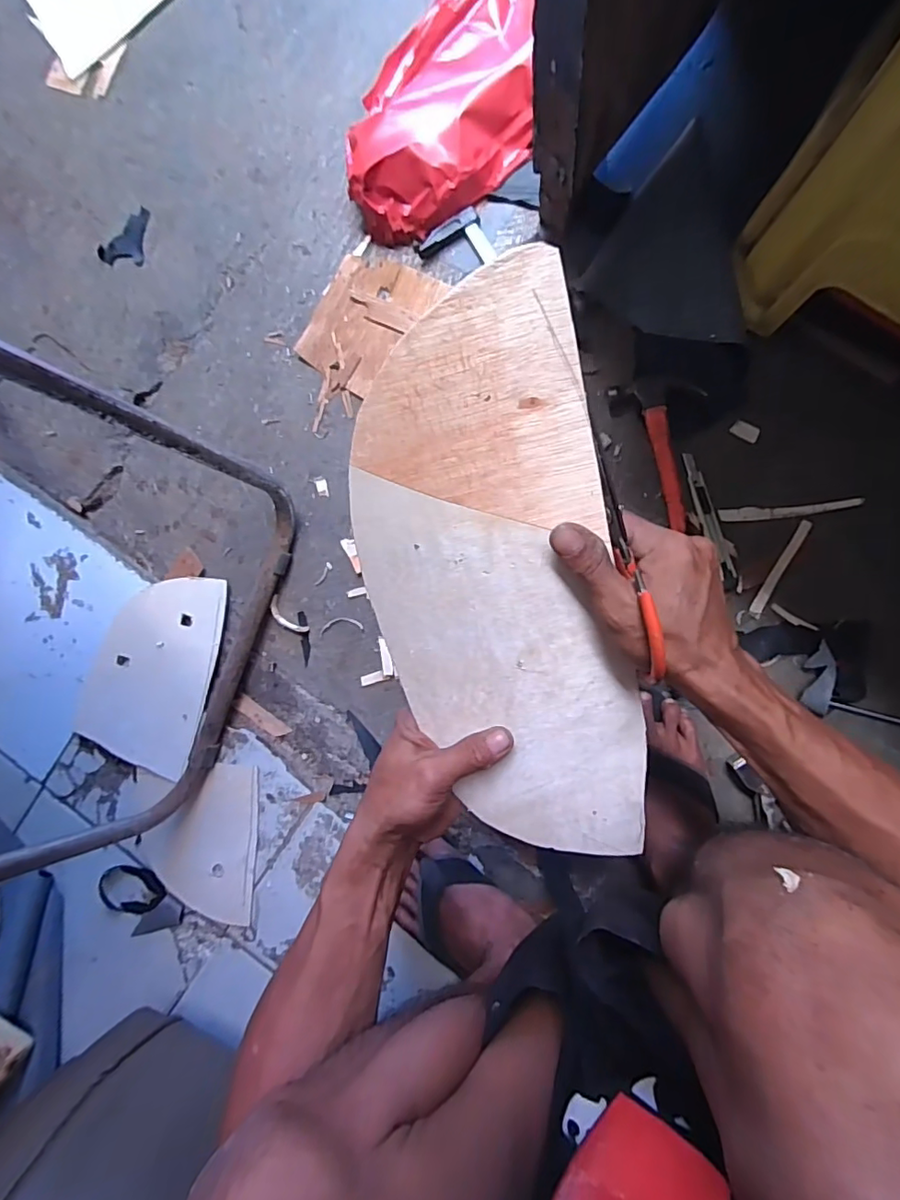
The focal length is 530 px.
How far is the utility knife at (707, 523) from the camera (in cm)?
57.1
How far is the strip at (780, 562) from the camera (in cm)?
57.0
